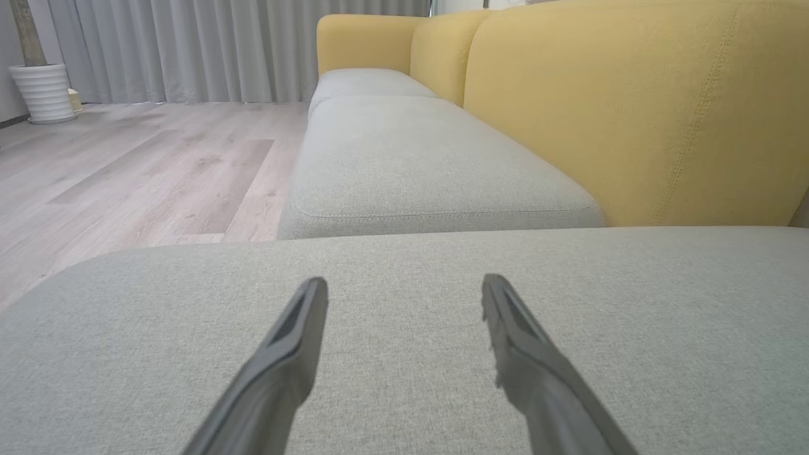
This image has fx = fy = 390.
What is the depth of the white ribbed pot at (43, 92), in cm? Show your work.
Real span: about 27.7 cm
Edge pixels: (23, 97), (67, 87)
Span in pixels = sqrt((67 - 23)^2 + (97 - 87)^2) = 45 px
Depth = focal length * real span / span in pixels = 390 * 27.7 / 45 = 240.1 cm
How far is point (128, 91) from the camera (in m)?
3.259
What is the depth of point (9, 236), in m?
1.197
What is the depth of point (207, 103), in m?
3.359
